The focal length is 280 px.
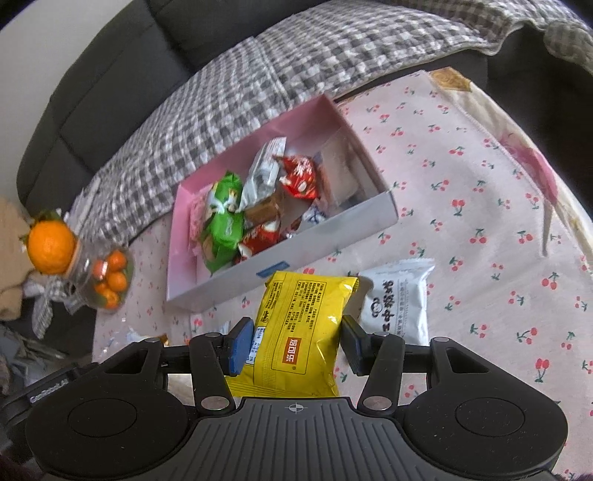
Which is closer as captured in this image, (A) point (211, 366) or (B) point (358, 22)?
(A) point (211, 366)

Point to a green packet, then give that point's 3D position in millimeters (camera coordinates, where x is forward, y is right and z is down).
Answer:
[222, 222], at (283, -79, -35)

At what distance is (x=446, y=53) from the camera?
10.60 inches

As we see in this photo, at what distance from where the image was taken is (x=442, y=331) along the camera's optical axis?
0.588ft

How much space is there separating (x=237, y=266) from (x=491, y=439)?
9.06 inches

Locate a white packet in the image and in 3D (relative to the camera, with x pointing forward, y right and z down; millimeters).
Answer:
[396, 303], at (191, 72, 35)

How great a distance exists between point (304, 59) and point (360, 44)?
8.8 centimetres

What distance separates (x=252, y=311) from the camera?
0.272 m

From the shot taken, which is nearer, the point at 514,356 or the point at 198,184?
the point at 514,356

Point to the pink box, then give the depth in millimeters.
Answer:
(333, 236), 236 millimeters

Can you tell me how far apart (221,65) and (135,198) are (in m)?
0.412

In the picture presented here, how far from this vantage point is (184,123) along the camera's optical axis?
425 mm

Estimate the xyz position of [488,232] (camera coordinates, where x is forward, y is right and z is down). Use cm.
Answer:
(18.7, 15.7, -1.9)

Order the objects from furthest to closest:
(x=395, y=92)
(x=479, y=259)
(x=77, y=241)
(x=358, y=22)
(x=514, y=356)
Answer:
(x=77, y=241) > (x=358, y=22) > (x=395, y=92) > (x=479, y=259) > (x=514, y=356)

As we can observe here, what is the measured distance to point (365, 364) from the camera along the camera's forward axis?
0.092 m

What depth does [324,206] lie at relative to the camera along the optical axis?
262mm

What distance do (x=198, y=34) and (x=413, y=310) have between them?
2.816 feet

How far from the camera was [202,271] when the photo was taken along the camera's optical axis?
13.14 inches

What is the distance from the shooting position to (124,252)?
1.458 ft

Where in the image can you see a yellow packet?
(300, 325)

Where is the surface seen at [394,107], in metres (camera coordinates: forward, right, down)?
(0.298, 0.122, -0.187)
